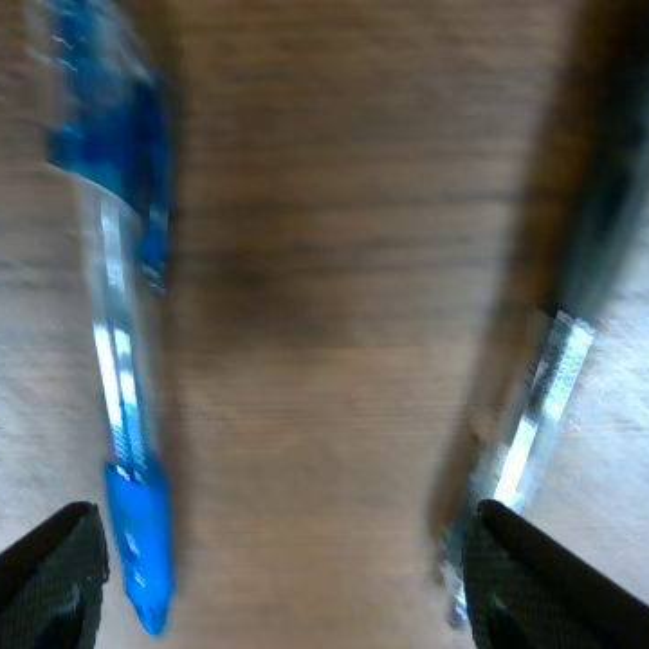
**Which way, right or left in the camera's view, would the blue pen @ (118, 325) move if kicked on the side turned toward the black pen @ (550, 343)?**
Left

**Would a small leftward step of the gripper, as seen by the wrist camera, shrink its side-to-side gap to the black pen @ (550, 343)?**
No

